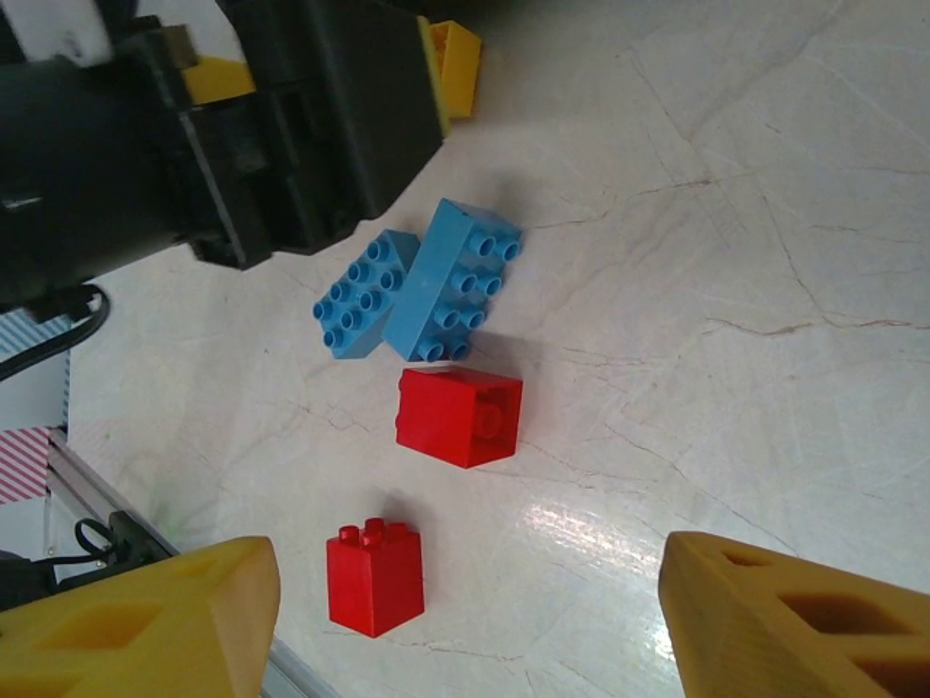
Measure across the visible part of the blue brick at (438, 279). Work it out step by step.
Physical size ≈ 3.5 cm
Edge pixels: (413, 267), (486, 304)
Size in the image = √((486 − 413)² + (304 − 267)²) = 82 px
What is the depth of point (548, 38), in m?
0.222
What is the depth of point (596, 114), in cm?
20.9
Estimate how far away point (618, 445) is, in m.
0.207
